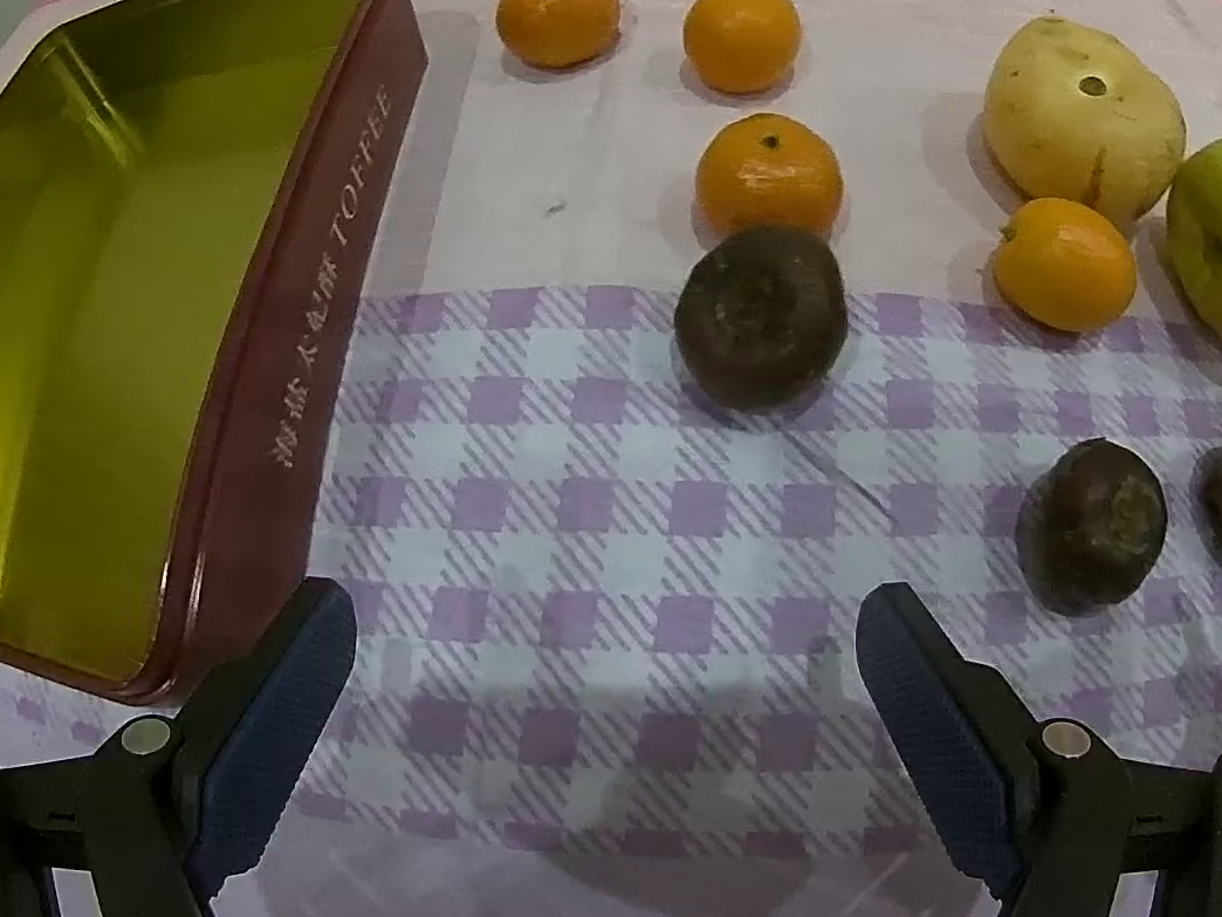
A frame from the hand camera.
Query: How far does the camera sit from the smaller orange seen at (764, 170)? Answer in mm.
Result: 169 mm.
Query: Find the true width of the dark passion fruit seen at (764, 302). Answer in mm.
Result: 38 mm.
